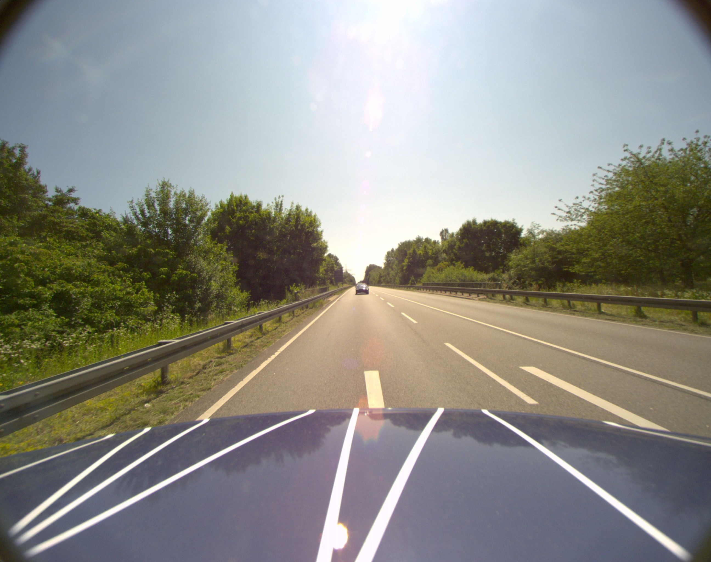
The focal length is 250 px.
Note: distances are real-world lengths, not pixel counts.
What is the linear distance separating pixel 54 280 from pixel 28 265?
58 cm

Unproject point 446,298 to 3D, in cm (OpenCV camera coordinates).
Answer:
(721, 120, 1996)

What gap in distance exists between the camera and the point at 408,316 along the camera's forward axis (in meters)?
11.2

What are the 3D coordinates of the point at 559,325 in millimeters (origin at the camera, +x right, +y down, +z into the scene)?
(6589, 1364, 8109)

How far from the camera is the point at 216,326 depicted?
28.6 feet

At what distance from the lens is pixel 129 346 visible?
19.7 feet

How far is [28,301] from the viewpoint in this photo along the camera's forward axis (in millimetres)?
5304

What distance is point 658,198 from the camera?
11415 millimetres

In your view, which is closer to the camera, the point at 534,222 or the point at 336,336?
the point at 336,336

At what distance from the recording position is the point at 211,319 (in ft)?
29.4

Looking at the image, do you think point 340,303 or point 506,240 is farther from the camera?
point 506,240

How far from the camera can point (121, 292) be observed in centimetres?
718

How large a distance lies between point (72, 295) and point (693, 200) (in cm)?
2191

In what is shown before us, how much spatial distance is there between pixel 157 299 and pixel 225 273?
3.98m

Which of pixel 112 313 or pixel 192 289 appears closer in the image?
pixel 112 313

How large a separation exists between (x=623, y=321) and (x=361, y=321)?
29.3 ft

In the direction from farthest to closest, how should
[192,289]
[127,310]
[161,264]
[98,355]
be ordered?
[192,289] > [161,264] > [127,310] > [98,355]

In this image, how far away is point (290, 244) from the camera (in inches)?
1292

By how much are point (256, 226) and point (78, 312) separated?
2452cm

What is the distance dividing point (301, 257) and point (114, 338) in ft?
78.8

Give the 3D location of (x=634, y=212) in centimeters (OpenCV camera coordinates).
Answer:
(1532, -393, 1379)

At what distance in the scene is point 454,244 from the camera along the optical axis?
46.5 meters

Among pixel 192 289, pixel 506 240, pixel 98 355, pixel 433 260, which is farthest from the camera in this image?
pixel 433 260
